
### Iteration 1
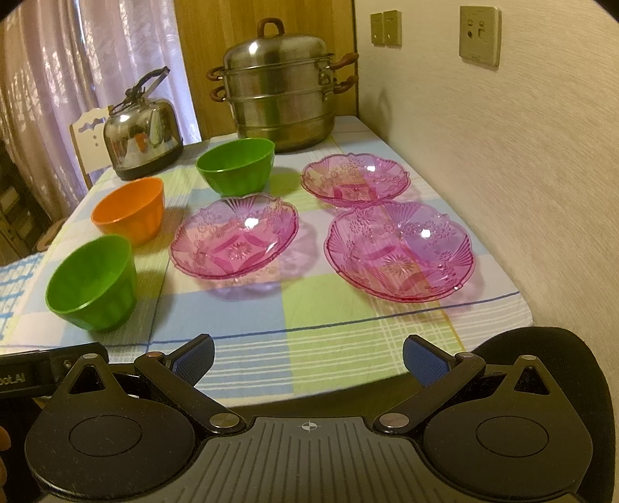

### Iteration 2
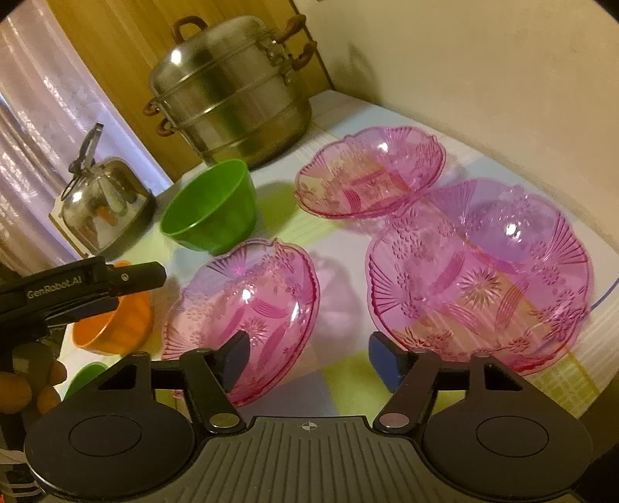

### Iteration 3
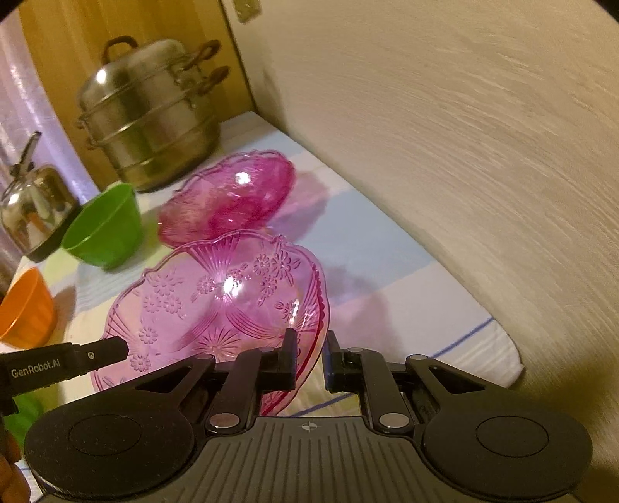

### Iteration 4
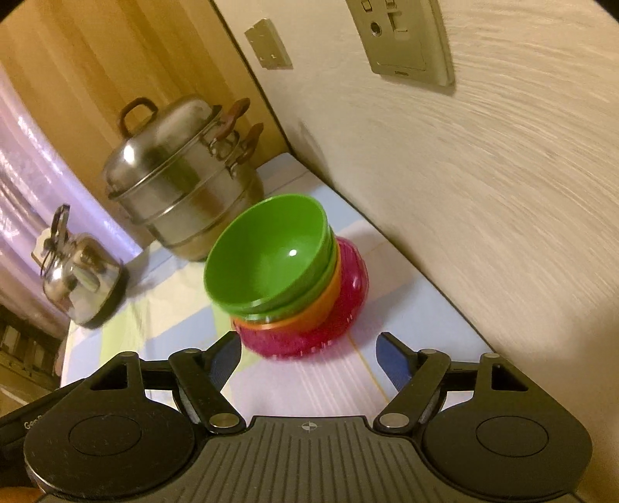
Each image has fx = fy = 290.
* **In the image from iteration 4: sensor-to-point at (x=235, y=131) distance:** 51 centimetres
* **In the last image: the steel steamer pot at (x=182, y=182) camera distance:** 44 centimetres
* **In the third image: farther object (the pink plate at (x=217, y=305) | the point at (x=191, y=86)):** The point at (x=191, y=86)
